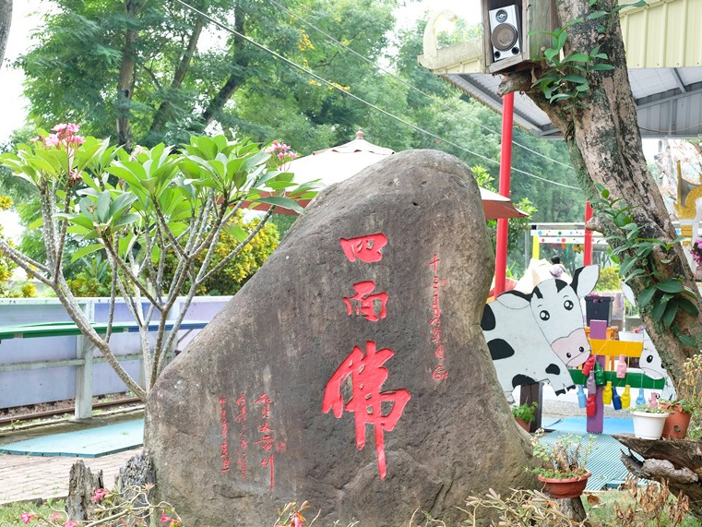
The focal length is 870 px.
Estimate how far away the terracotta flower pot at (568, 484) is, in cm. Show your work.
Edge pixels: (537, 479), (592, 475)
True size ≈ 27.9 cm
Size in pixels = √((592 − 537)² + (479 − 475)²) = 55 px
Distance from the camera = focal length × true size ÷ size in pixels = 870 × 27.9 ÷ 55 = 441.3 cm
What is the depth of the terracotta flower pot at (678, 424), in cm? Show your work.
Edge pixels: (679, 404), (673, 439)
True size ≈ 19.9 cm
Size in pixels = √((679 − 673)² + (439 − 404)²) = 36 px
Distance from the camera = focal length × true size ÷ size in pixels = 870 × 19.9 ÷ 36 = 480.9 cm
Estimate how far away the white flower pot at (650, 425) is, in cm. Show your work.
Edge pixels: (632, 414), (668, 414)
True size ≈ 19.8 cm
Size in pixels = 668 − 632 = 36 px
Distance from the camera = focal length × true size ÷ size in pixels = 870 × 19.8 ÷ 36 = 478.5 cm
